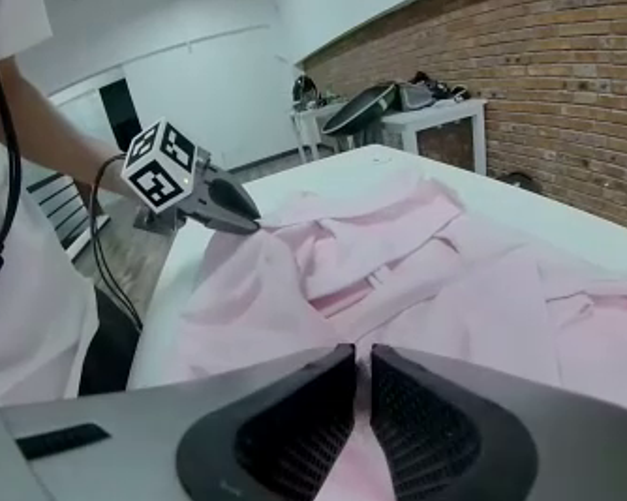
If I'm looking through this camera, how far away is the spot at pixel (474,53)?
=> 116cm.
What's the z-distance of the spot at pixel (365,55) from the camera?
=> 216cm.
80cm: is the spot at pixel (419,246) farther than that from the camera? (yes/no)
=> No.
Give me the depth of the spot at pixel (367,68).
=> 224cm.
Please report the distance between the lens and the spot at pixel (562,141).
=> 93cm.
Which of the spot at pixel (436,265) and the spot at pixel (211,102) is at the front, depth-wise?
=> The spot at pixel (436,265).
